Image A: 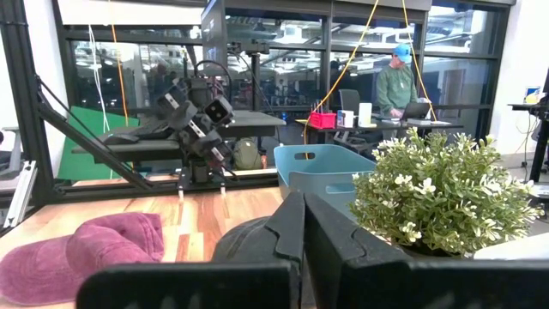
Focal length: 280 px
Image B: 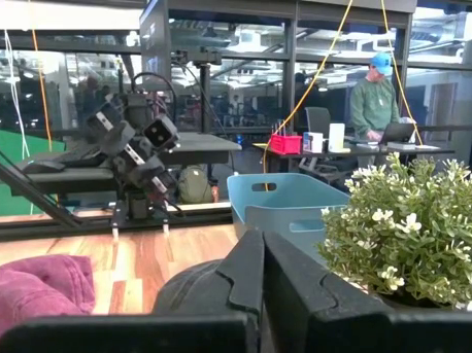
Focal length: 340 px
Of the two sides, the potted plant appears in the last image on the right.
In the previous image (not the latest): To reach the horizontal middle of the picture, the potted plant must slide left.
